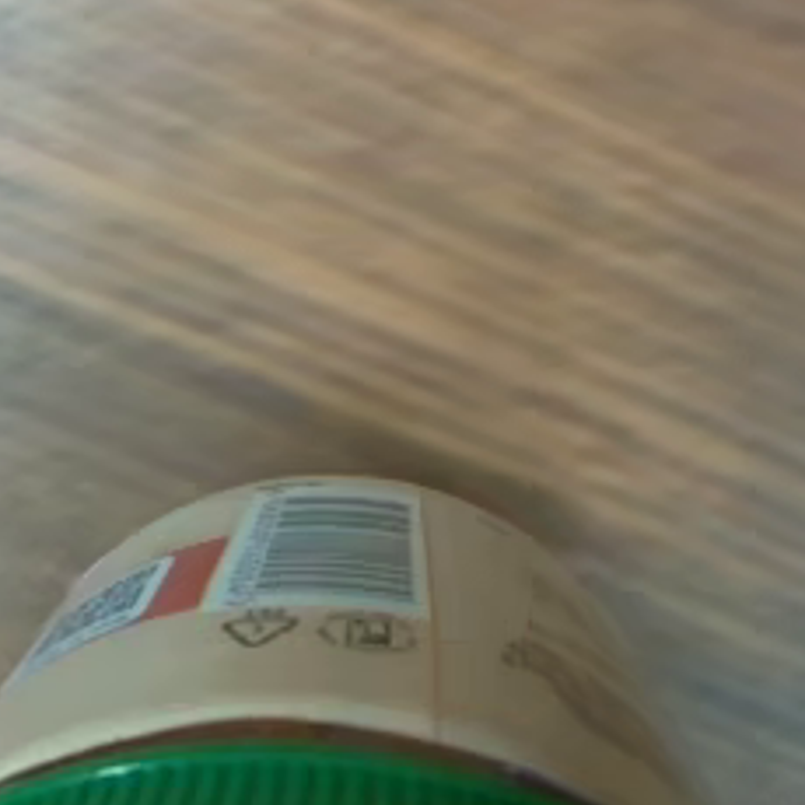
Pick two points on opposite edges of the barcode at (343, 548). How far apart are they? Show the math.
Physical span ≈ 1.7 cm
Edges: (238, 544), (423, 551)
Apparent span = √((423 - 238)² + (551 - 544)²) = 185 px
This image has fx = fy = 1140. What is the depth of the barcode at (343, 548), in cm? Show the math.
Distance from the camera = focal length · physical span / apparent span = 1140 · 1.7 / 185 = 10.5 cm
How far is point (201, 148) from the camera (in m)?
0.12
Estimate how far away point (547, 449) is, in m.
0.13
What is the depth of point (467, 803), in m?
0.07
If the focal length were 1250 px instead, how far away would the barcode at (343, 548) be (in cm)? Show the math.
Distance from the camera = focal length · physical span / apparent span = 1250 · 1.7 / 185 = 11.5 cm
